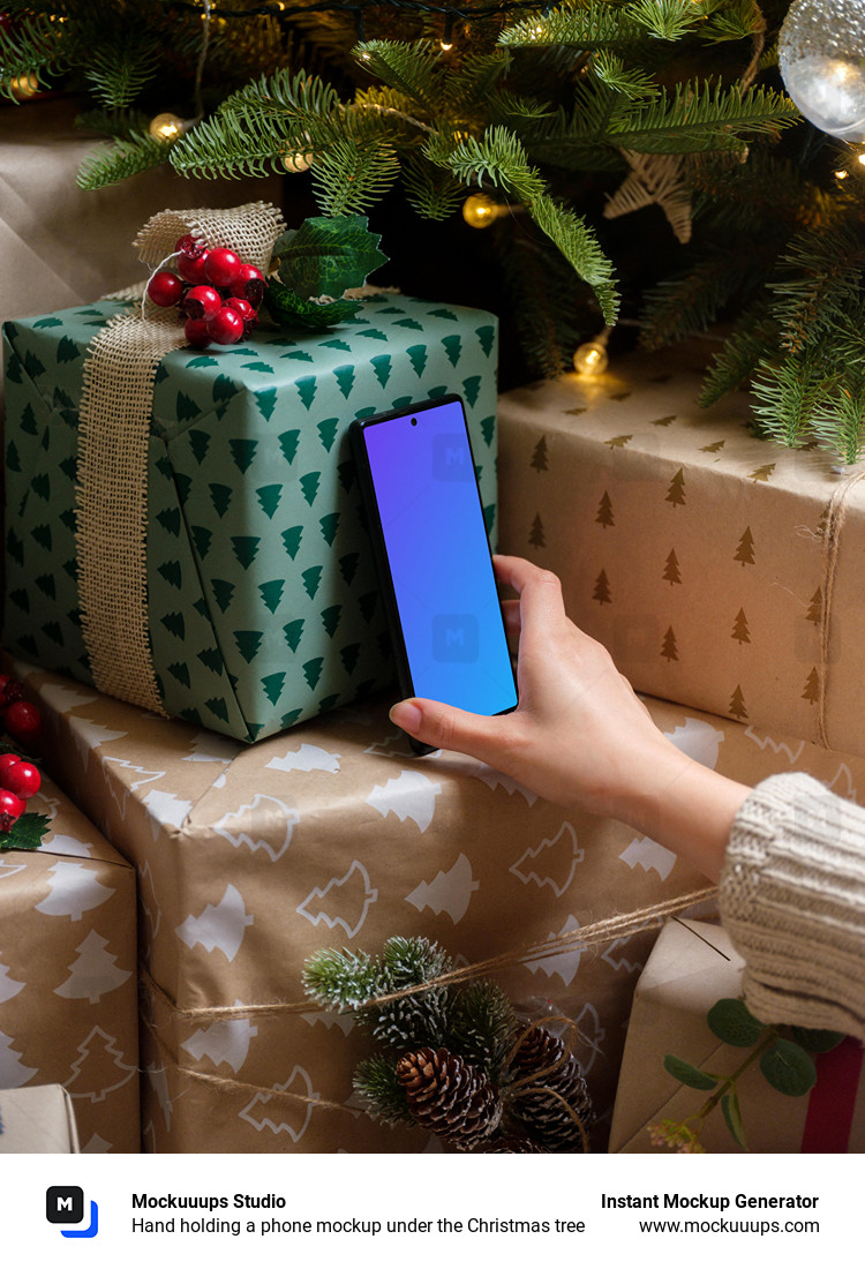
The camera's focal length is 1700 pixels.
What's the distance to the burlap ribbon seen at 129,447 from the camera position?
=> 78.9 centimetres
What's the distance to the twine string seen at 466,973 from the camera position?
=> 79.9 centimetres
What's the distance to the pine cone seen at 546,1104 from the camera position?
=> 79.8 centimetres
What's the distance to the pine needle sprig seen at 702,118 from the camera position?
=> 79.7 centimetres
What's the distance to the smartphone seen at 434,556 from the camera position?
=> 81.0 centimetres
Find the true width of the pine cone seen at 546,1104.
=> 3.8 centimetres
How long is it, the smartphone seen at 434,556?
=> 14.4 centimetres
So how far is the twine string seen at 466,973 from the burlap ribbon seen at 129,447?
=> 29.1 centimetres
